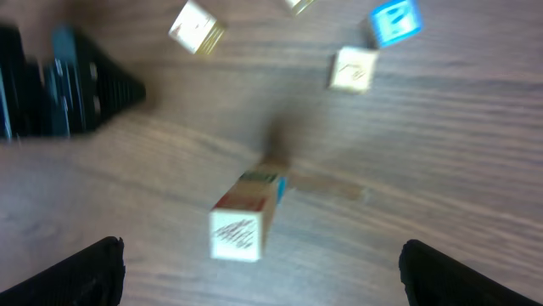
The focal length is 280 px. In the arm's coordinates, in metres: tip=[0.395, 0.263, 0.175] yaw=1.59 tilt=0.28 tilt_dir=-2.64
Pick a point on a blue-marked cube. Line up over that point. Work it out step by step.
Blue-marked cube: at (396, 21)
Spot straight below the gripper: (294, 154)
Gap right in the picture: about 0.077 m
Gap up in the picture: about 0.112 m
Picture right, in the arm's axes = (cos(yaw), sin(yaw)) = (cos(1.59), sin(1.59)) = (-0.019, 1.000)
Picture up, in the arm's axes = (-sin(yaw), cos(yaw)) = (-1.000, -0.019)
Move = gap right * picture right + gap up * picture up = 0.077 * (-0.019, 1.000) + 0.112 * (-1.000, -0.019) = (-0.113, 0.075) m
Target = tip + move = (0.395, 0.263) + (-0.113, 0.075) = (0.282, 0.338) m
Length of the move = sqrt((-0.113)^2 + 0.075^2) = 0.136 m
Lined up already (within 0.02 m)? 0.136 >= 0.02, so no
